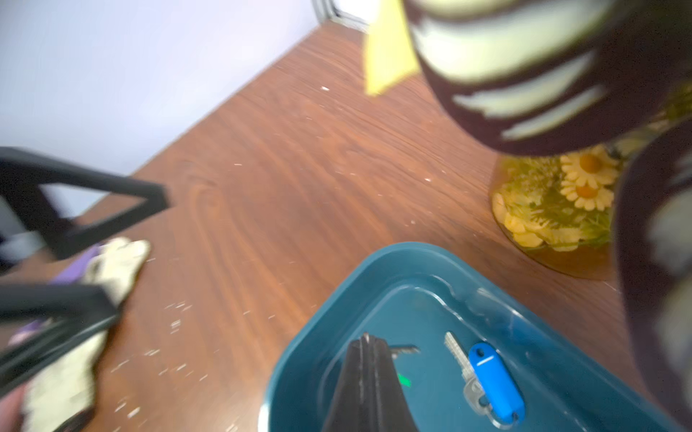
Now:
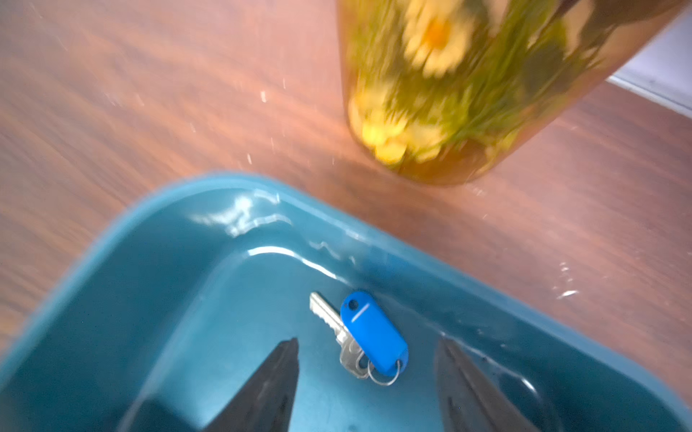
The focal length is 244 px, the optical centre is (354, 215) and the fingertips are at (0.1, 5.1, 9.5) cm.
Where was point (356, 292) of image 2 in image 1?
[483, 344]
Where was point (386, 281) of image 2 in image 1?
[512, 343]
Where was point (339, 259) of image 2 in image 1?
[474, 313]
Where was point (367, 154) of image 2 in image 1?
[505, 235]
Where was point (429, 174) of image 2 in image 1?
[564, 264]
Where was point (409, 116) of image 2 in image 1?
[553, 223]
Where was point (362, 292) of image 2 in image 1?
[488, 345]
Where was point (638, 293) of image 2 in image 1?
out of view
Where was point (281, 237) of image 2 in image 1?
[431, 283]
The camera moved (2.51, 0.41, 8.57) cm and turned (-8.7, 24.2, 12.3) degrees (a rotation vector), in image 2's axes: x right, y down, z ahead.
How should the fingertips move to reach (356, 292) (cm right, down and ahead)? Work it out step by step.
Same point in image 1: (483, 344)
Lens distortion: small, but non-square pixels can throw off triangulation
Depth ≈ 15.0 cm
Right of the camera ≈ 0.1 cm
Down from the camera ≈ 4.4 cm
From the fingertips = (right, down, depth) - fingertips = (0.1, 4.4, 15.0) - (0.1, 5.1, 9.5) = (0.0, -0.7, 5.5) cm
Would the fingertips close on that exact spot? no
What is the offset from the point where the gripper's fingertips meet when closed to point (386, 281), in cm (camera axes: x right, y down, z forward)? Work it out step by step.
Same point in image 1: (512, 343)
Lens distortion: small, but non-square pixels can throw off triangulation
Depth ≈ 13.9 cm
Right of the camera ≈ 1.9 cm
Down from the camera ≈ 3.5 cm
From the fingertips = (right, down, depth) - fingertips = (1.9, 3.5, 13.9) - (0.1, 5.1, 9.5) = (1.8, -1.6, 4.4) cm
Would the fingertips close on that exact spot? no
